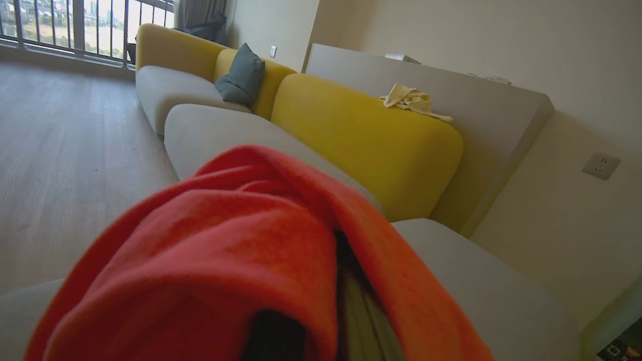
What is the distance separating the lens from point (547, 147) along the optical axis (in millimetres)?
1015

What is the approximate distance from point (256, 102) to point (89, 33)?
7.596ft

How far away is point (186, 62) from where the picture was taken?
2108mm

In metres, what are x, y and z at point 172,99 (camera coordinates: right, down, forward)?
(-0.798, -0.438, 1.341)

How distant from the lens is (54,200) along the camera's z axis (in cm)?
85.7

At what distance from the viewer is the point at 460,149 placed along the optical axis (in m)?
0.89

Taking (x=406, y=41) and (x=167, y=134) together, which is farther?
(x=406, y=41)

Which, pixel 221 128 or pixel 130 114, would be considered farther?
pixel 130 114

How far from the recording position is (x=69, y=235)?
75.6 cm

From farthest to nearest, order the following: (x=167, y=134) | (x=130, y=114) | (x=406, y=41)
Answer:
(x=130, y=114), (x=406, y=41), (x=167, y=134)

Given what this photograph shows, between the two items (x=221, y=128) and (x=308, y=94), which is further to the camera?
(x=308, y=94)

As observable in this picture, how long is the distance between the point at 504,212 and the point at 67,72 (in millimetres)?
3590

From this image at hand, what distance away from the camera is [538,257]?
102.8cm

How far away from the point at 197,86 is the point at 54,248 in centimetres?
125.5

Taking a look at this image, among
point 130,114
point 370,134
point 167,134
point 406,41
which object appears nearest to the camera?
point 370,134

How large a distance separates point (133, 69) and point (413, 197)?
10.394ft

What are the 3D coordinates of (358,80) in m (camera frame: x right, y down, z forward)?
(0.207, -0.531, 1.332)

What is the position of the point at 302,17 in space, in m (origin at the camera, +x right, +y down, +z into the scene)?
(-0.124, -1.183, 1.797)

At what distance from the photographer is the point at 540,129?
3.167ft

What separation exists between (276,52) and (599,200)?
2160 mm

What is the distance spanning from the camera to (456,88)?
38.16 inches

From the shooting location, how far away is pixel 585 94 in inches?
36.35

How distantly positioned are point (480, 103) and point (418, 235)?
0.58 m
